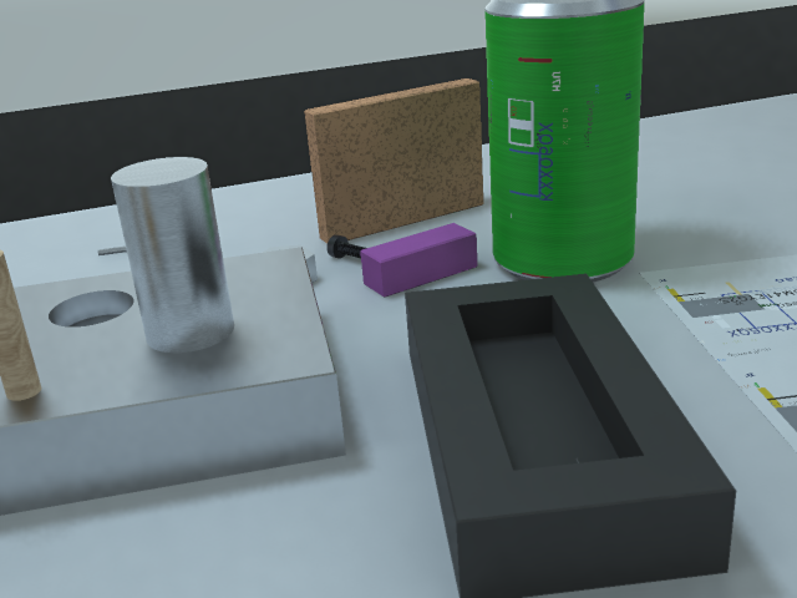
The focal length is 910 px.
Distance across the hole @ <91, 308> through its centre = 3.2 cm
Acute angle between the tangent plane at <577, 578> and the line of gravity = 0 deg
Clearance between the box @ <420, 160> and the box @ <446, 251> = 5.3 cm
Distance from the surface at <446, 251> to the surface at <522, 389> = 12.5 cm
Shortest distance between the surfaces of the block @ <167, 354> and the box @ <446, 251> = 3.3 cm
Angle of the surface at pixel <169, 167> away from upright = 90 deg
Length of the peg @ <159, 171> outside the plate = 5.9 cm
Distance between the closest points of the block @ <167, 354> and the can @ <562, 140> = 9.1 cm
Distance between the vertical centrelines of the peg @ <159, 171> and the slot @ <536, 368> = 12.2 cm
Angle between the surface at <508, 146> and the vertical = 0 deg
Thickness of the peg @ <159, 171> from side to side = 3.1 cm
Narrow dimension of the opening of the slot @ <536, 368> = 3.6 cm
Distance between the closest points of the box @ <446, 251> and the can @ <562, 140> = 0.8 cm
